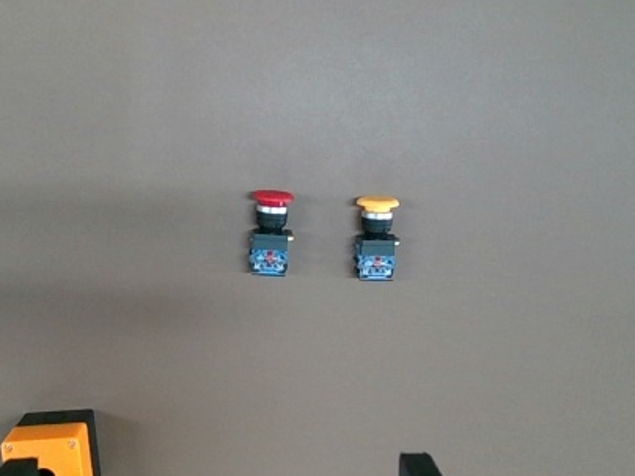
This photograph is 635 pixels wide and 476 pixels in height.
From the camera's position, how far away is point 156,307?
585mm

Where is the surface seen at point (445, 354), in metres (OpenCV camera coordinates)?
(0.128, 0.118, 0.629)

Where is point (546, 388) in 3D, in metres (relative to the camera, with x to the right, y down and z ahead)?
(0.234, 0.156, 0.648)

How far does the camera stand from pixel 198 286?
0.587 metres

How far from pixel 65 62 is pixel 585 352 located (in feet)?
1.923

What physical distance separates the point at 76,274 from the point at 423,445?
39.4 centimetres

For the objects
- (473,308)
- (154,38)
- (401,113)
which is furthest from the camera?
(473,308)

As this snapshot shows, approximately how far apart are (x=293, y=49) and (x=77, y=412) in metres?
0.412

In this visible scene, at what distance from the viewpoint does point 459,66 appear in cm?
58.5

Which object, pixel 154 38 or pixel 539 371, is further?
pixel 539 371

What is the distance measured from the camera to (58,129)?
548 mm

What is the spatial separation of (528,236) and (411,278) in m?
0.123

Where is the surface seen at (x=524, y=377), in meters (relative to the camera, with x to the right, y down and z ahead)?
(0.211, 0.144, 0.643)

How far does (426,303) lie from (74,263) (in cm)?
34.8

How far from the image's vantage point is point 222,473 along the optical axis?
2.032 feet

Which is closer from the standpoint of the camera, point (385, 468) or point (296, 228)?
point (296, 228)

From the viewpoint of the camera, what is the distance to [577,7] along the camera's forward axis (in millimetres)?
589

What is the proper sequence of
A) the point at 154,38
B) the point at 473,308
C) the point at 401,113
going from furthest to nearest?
the point at 473,308
the point at 401,113
the point at 154,38

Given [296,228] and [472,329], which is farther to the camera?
[472,329]

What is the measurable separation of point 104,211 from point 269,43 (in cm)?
22.1

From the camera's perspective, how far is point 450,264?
0.615m

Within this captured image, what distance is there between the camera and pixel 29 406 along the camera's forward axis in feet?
1.912

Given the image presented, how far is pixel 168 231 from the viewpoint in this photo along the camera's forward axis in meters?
0.575
